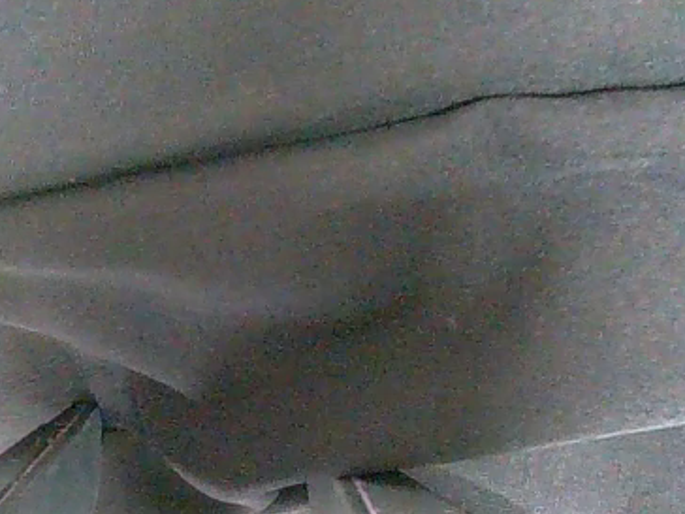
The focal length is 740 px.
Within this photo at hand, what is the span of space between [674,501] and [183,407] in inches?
3.60

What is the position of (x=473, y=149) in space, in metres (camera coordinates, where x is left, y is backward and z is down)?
(-0.017, -0.103, -0.014)

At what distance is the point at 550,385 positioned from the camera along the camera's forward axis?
4.60 inches

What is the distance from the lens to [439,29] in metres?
0.097

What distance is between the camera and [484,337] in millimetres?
119

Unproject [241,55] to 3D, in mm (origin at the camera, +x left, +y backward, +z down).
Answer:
(13, -98, -26)

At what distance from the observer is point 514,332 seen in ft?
0.385

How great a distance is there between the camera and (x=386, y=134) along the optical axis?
0.342 feet

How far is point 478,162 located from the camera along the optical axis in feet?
0.341

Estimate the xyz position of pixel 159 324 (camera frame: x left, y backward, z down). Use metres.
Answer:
(0.031, -0.121, 0.011)

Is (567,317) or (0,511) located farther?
(567,317)

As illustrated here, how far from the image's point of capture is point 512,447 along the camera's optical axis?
4.71 inches

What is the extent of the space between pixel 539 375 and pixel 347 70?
0.054 meters

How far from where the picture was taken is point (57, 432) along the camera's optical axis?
11.8 centimetres

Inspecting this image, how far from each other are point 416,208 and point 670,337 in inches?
1.64

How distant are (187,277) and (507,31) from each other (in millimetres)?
54

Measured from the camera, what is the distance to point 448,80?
0.329ft

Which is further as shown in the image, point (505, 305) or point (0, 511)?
point (505, 305)

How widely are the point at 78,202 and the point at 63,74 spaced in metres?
0.019
